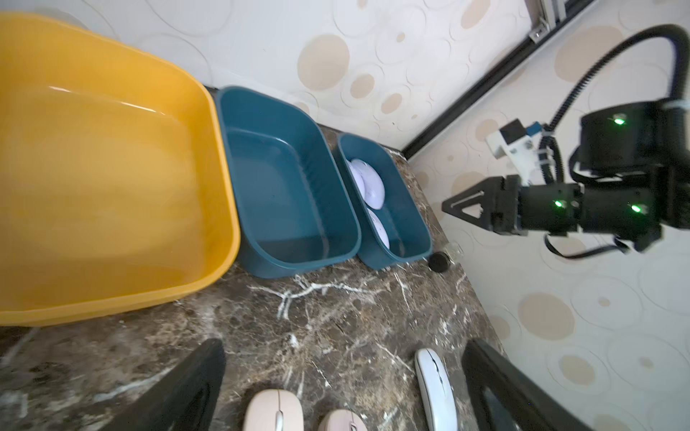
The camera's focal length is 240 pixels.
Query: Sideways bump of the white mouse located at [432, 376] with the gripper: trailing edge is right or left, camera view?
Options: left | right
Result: left
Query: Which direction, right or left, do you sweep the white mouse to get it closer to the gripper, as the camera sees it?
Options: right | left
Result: left
